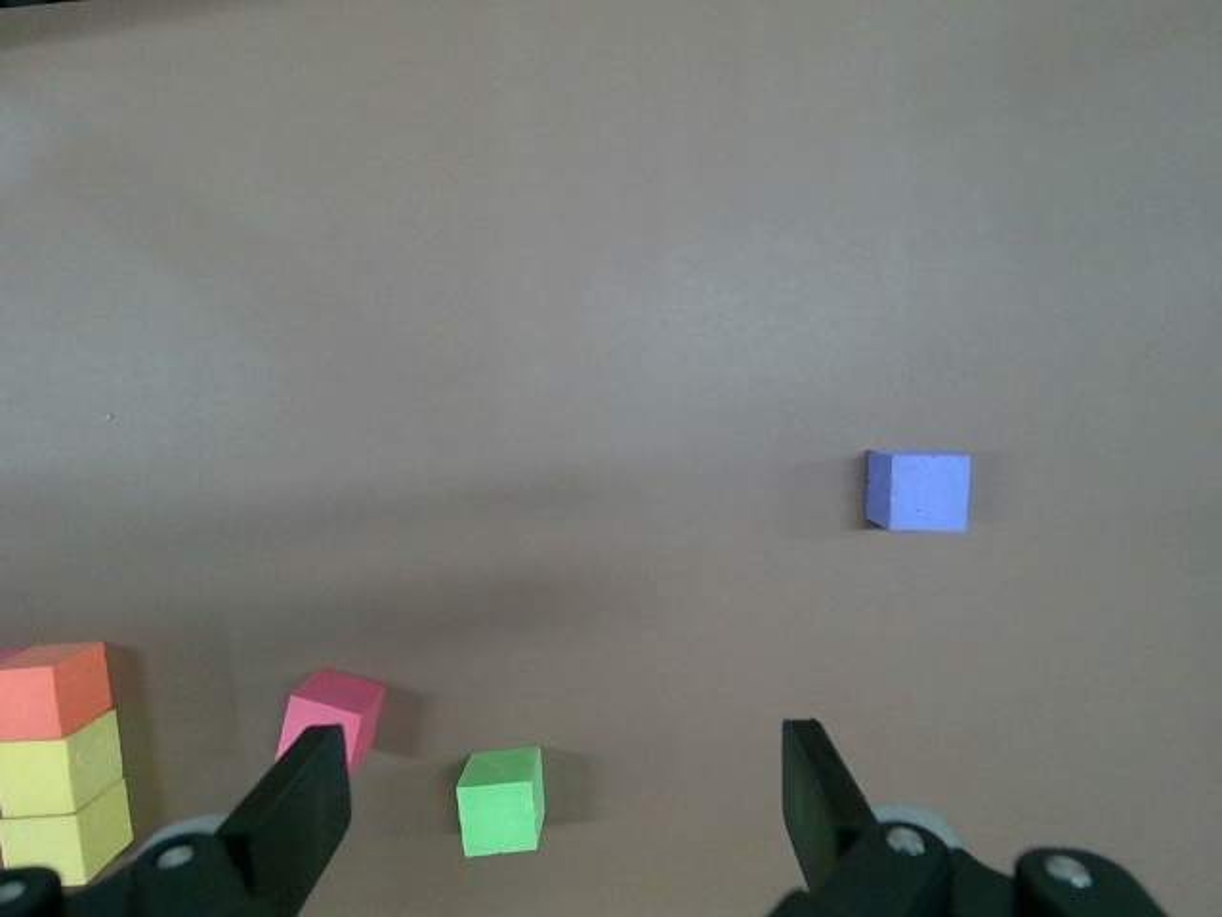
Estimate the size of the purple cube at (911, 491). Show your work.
Physical size: about 7.4 cm
Edges: (868, 490), (969, 493)
Size in pixels = sqrt((969 - 868)^2 + (493 - 490)^2) = 101 px
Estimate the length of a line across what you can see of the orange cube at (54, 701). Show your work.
Physical size: about 7.8 cm
Edges: (52, 646), (57, 738)
Size in pixels = sqrt((57 - 52)^2 + (738 - 646)^2) = 92 px
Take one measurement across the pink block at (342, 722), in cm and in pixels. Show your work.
Physical size: about 7.0 cm
Edges: (287, 709), (374, 730)
Size in pixels = sqrt((374 - 287)^2 + (730 - 709)^2) = 89 px
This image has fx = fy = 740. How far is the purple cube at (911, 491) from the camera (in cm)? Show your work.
Distance from the camera = focal length * physical size / size in pixels = 740 * 7.4 / 101 = 54.2 cm
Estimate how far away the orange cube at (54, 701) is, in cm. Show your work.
Distance from the camera = focal length * physical size / size in pixels = 740 * 7.8 / 92 = 62.7 cm
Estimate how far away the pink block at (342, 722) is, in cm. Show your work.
Distance from the camera = focal length * physical size / size in pixels = 740 * 7.0 / 89 = 58.2 cm
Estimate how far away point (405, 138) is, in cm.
59.5
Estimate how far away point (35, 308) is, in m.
0.61
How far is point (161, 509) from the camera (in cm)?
62.7
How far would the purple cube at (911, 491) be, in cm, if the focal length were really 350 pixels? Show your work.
Distance from the camera = focal length * physical size / size in pixels = 350 * 7.4 / 101 = 25.6 cm
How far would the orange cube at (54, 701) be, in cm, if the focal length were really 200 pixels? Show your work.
Distance from the camera = focal length * physical size / size in pixels = 200 * 7.8 / 92 = 17.0 cm
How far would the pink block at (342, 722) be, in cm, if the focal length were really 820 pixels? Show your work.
Distance from the camera = focal length * physical size / size in pixels = 820 * 7.0 / 89 = 64.5 cm
